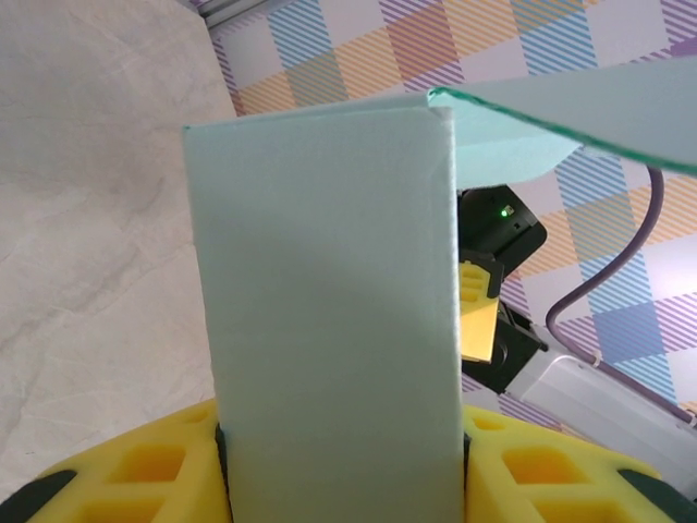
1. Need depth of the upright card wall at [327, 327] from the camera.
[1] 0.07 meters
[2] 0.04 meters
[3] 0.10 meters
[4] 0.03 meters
[1] 0.07 meters
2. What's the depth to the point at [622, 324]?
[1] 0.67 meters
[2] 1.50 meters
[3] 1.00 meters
[1] 0.67 meters
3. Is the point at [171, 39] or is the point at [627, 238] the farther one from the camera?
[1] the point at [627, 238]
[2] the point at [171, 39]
[1] the point at [627, 238]
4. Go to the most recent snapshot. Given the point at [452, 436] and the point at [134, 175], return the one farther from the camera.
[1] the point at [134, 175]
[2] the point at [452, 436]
[1] the point at [134, 175]
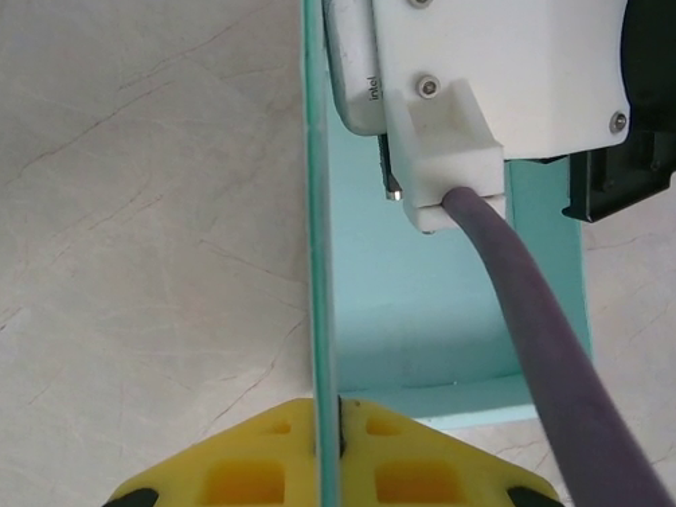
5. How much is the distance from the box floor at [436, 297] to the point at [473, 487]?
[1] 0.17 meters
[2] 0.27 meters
[1] 0.17 meters
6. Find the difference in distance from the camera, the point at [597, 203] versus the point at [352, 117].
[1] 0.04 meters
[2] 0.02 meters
[1] 0.04 meters
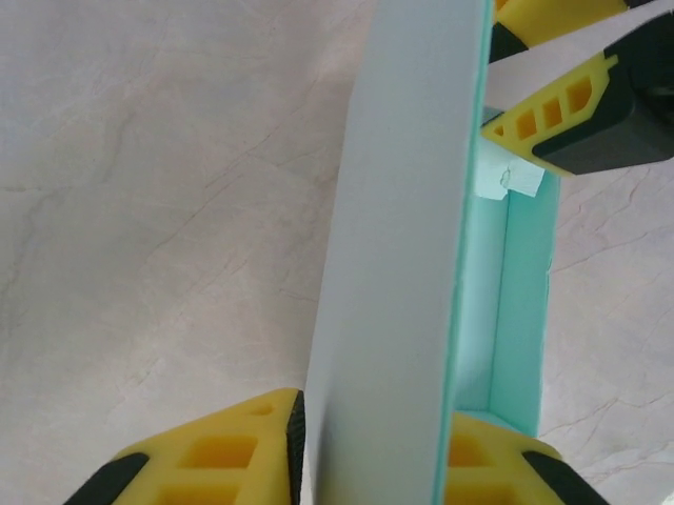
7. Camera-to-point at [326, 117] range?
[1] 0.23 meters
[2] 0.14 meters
[1] 0.23 meters
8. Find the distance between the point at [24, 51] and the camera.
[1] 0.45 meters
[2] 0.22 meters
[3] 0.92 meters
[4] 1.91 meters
[2] 0.22 meters
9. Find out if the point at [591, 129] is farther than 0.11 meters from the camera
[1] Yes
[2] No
[1] Yes
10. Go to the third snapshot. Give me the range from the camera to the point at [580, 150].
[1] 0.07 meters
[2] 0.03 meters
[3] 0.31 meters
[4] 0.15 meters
[4] 0.15 meters
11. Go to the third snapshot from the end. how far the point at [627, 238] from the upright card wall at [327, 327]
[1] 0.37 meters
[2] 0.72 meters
[2] 0.72 meters
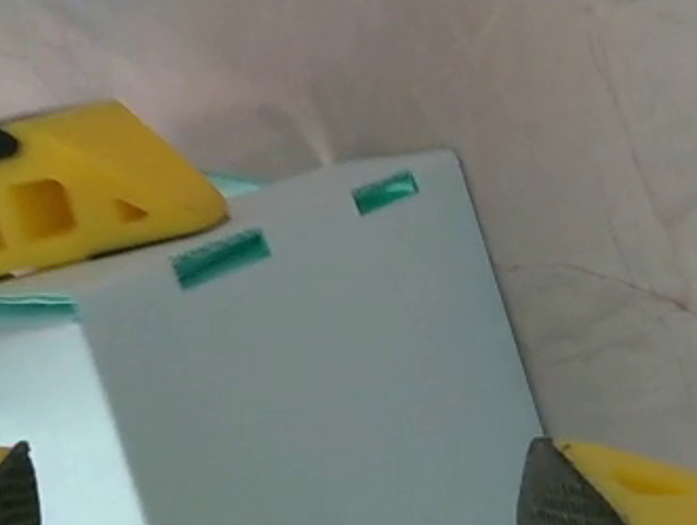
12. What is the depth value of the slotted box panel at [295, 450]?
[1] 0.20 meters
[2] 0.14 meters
[2] 0.14 meters
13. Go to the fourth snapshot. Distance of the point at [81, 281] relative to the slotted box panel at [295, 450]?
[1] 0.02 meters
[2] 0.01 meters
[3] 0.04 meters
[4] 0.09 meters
[3] 0.04 meters
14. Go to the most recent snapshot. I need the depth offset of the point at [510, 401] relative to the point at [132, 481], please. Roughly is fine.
0.07 meters
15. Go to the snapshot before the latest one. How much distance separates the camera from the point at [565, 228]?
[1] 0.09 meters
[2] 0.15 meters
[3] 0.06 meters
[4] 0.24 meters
[4] 0.24 meters
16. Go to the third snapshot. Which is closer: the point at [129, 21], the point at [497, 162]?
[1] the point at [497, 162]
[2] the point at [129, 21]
[1] the point at [497, 162]
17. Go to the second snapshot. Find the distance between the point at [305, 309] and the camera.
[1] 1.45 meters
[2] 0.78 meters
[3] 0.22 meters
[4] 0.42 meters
[3] 0.22 meters
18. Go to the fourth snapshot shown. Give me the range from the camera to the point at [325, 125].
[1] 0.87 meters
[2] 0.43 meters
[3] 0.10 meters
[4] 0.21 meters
[4] 0.21 meters
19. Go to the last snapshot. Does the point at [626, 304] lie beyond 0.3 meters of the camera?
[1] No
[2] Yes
[1] No
